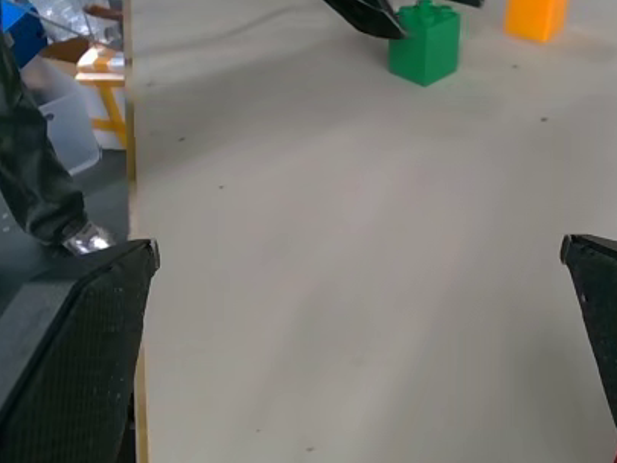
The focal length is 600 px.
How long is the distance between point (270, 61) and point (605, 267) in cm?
34.0

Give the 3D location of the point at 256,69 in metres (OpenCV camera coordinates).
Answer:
(-0.034, -0.107, 0.393)

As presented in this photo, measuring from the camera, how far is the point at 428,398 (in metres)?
0.199

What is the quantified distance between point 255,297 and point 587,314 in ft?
0.519

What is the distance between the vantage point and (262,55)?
1.334 ft

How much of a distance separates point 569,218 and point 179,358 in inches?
6.76

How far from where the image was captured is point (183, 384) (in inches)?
8.34

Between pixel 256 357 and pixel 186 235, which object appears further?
pixel 186 235

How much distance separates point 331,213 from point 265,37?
0.210 meters

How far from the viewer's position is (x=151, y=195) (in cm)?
29.6

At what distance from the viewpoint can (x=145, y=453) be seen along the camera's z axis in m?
0.194

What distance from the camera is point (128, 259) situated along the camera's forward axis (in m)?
0.091

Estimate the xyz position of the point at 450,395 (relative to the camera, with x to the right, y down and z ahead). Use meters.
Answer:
(0.047, 0.054, 0.199)

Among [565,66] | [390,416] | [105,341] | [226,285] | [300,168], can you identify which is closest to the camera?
[105,341]

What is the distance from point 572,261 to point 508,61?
31.0 centimetres

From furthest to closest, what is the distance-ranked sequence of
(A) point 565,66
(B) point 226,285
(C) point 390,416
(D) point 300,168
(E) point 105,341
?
(A) point 565,66
(D) point 300,168
(B) point 226,285
(C) point 390,416
(E) point 105,341

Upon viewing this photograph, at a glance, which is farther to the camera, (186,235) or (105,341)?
(186,235)

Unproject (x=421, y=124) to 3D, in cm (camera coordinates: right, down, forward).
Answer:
(6.2, -5.9, 32.7)

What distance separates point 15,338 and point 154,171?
0.253 m

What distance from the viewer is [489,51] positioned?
390 mm

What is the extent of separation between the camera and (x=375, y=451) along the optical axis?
0.612 feet

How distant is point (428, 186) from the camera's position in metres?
0.284

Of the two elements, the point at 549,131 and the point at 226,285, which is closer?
the point at 226,285
